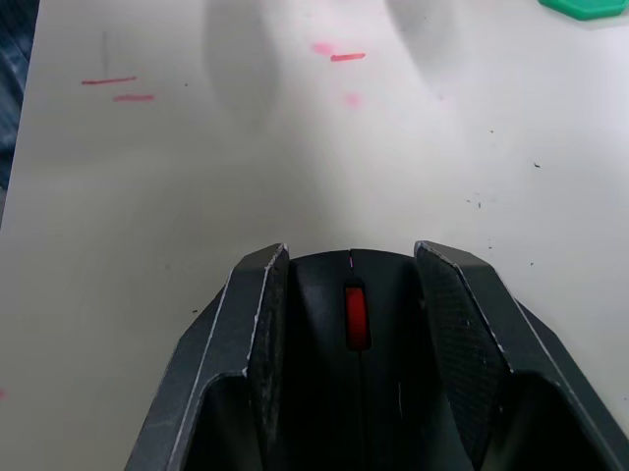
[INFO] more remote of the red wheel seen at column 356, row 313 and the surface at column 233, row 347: The red wheel seen at column 356, row 313.
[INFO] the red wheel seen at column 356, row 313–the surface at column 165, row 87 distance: 121 millimeters.
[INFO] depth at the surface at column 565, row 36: 161 millimeters.
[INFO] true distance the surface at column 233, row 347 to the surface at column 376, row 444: 41 millimeters.
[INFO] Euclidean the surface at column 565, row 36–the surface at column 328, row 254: 147 millimeters.
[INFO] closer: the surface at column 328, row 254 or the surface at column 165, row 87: The surface at column 328, row 254.
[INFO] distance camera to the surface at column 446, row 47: 159 millimeters.
